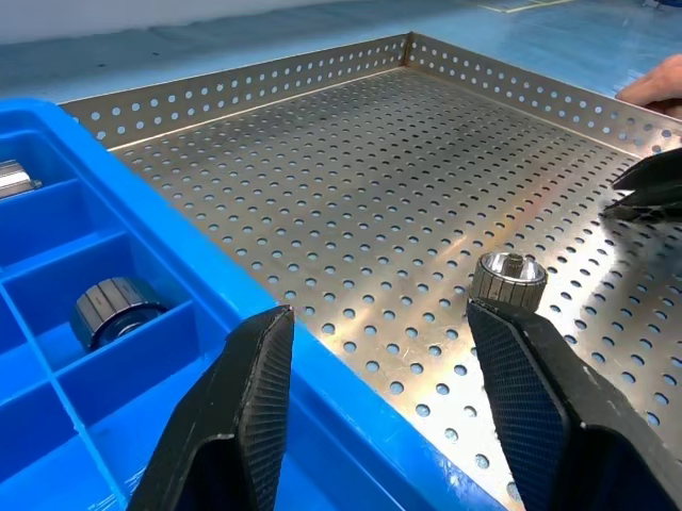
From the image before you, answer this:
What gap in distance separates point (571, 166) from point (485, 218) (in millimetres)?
136

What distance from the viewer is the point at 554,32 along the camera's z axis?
2.159 feet

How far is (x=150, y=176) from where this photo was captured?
0.312 meters

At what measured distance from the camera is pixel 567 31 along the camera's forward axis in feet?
2.204

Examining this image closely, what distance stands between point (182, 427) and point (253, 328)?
0.088 feet

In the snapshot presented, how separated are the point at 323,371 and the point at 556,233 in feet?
0.811

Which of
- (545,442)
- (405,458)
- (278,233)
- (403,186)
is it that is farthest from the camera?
(403,186)

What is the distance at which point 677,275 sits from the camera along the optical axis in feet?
0.913

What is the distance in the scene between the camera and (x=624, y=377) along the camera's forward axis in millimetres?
217

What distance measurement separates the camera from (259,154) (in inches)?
13.70

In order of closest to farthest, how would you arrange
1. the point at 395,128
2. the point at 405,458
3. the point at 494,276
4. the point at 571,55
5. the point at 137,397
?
the point at 405,458 < the point at 137,397 < the point at 494,276 < the point at 395,128 < the point at 571,55

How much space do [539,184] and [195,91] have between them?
0.306 metres

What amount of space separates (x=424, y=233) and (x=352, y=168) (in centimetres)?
9.2

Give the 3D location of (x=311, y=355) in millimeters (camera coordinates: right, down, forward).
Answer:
(-9, 30, 131)

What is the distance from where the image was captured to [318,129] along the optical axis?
15.36 inches

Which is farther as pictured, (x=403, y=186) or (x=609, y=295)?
(x=403, y=186)

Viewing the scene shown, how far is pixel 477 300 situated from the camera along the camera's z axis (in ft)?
0.337

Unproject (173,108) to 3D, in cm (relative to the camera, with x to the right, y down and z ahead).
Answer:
(-14.3, -13.0, 35.6)

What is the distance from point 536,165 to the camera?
0.375 meters

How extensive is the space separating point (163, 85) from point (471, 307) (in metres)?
0.328

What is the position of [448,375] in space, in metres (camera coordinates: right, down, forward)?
(0.054, 0.059, 0.209)

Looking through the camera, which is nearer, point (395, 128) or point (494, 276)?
point (494, 276)

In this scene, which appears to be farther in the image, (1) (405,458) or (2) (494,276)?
(2) (494,276)
